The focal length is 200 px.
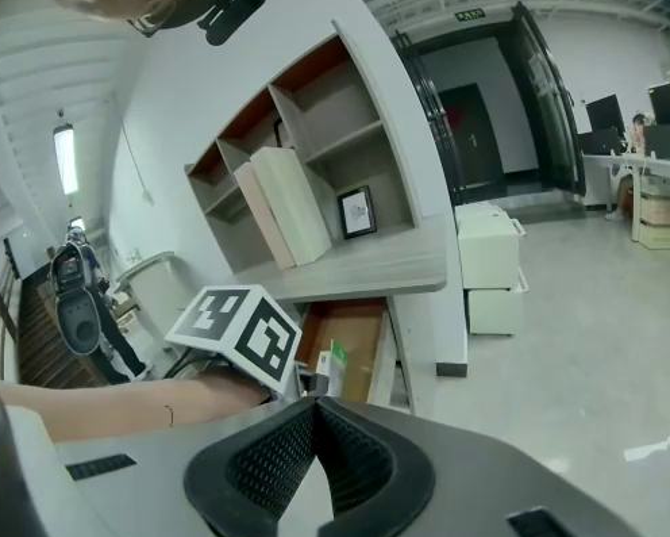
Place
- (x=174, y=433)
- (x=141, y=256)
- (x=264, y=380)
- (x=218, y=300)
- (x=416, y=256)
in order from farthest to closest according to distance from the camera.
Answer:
(x=141, y=256) → (x=416, y=256) → (x=218, y=300) → (x=264, y=380) → (x=174, y=433)

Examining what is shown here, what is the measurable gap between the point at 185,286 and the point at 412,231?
188.2 centimetres

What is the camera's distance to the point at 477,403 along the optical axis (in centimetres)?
62.3

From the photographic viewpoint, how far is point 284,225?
538mm

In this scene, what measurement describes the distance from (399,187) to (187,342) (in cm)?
65.0

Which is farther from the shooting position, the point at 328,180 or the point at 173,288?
the point at 173,288

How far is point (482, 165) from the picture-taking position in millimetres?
3302

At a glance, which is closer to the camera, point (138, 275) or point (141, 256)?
point (138, 275)

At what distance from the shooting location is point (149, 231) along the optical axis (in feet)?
4.993

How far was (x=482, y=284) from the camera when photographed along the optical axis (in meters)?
0.840

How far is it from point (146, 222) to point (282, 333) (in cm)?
221.5

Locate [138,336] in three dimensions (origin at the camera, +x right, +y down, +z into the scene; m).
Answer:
(-2.087, 0.657, 1.544)

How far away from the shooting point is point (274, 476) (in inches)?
2.23

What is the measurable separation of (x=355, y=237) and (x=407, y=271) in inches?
15.58

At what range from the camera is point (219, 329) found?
125mm

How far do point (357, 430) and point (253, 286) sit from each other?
0.426 feet

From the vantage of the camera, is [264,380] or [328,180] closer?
[264,380]

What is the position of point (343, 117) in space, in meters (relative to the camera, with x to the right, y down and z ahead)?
(0.032, -0.473, 0.576)

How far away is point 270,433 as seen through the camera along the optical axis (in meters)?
0.063

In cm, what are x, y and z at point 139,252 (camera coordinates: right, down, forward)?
(-186.8, -21.7, 150.1)

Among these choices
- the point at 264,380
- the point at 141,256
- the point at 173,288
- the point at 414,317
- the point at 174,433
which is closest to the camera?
the point at 174,433

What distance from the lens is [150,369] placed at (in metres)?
1.172

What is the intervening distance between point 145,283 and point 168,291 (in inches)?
6.60
